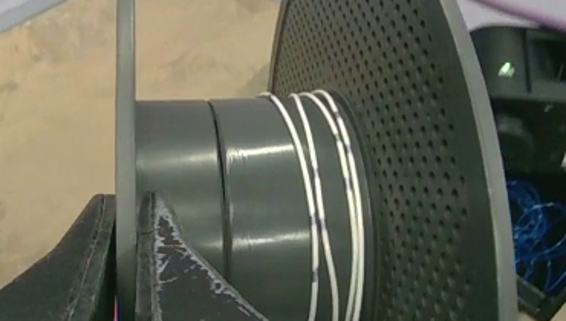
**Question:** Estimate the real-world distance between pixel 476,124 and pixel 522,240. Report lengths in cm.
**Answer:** 71.7 cm

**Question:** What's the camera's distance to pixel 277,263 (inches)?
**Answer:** 6.7 in

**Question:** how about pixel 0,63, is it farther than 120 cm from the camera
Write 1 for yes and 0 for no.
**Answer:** 0

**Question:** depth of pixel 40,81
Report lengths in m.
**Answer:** 0.713 m

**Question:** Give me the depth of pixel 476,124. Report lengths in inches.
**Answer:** 5.3 in

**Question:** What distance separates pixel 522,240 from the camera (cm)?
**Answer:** 80.7 cm

